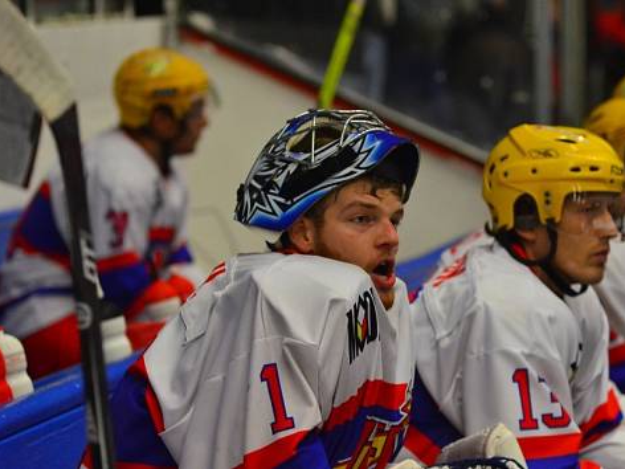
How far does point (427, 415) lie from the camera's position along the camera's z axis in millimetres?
5806

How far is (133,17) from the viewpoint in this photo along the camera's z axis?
1258 centimetres

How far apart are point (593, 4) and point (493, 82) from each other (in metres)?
2.61

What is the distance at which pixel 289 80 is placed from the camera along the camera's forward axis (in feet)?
40.8

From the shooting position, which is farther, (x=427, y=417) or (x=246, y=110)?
(x=246, y=110)

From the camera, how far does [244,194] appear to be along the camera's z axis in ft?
16.1

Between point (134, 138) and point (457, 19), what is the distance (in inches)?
132

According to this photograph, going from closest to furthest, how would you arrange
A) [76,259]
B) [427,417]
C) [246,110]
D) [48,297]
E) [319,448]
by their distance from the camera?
[76,259] < [319,448] < [427,417] < [48,297] < [246,110]

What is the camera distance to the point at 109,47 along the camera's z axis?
12.1m

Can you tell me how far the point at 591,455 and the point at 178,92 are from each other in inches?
134

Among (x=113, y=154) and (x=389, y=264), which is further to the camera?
(x=113, y=154)

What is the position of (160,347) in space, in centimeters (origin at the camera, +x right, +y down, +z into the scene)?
(-23, 17, 468)

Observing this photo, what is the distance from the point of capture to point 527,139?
6327 mm

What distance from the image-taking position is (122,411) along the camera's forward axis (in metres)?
4.64

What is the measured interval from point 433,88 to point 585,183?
21.2 feet

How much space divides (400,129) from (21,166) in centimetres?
470

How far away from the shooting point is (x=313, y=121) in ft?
15.9

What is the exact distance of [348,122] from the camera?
4859 mm

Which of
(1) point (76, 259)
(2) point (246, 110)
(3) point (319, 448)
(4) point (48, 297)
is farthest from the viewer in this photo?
(2) point (246, 110)

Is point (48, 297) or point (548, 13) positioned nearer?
point (48, 297)

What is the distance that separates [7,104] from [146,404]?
136 inches

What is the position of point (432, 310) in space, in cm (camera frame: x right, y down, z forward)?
(23, 15, 595)

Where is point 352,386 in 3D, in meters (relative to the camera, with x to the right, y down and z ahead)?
(0.06, 0.23, 4.68)
